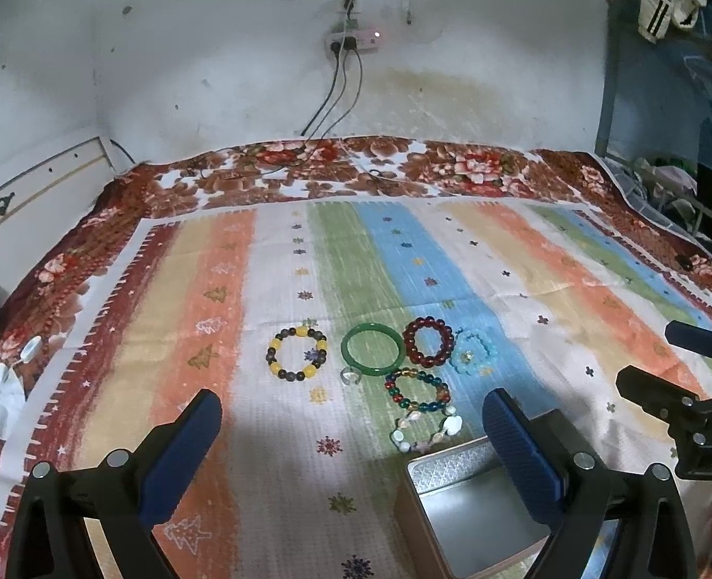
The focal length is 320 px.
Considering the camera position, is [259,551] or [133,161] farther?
[133,161]

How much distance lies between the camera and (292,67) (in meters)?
0.895

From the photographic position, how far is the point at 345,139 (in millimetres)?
1032

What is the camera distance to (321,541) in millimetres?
183

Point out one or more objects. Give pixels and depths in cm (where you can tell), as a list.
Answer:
- dark red bead bracelet [428,342]
- open empty tin box [477,513]: 20.3 cm
- yellow-and-dark bead bracelet [298,354]
- floral blanket [399,168]: 95.9 cm
- small silver ring [350,375]
- green bangle [372,349]

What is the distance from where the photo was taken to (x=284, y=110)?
98.4 centimetres

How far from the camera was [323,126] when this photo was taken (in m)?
1.037

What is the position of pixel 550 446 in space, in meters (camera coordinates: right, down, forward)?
(0.054, 0.042, 0.068)

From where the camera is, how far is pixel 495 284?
1.588ft

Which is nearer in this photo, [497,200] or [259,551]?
[259,551]

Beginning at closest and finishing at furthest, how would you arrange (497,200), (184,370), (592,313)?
1. (184,370)
2. (592,313)
3. (497,200)

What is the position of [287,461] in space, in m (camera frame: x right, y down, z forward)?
(-0.059, 0.147, 0.243)

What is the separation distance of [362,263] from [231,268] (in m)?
0.217

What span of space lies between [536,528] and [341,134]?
1.178 m

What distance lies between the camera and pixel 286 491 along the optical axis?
218mm

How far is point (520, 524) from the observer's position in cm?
18.7

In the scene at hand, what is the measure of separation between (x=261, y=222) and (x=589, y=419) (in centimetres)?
66.2

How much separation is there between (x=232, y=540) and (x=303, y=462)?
0.094m
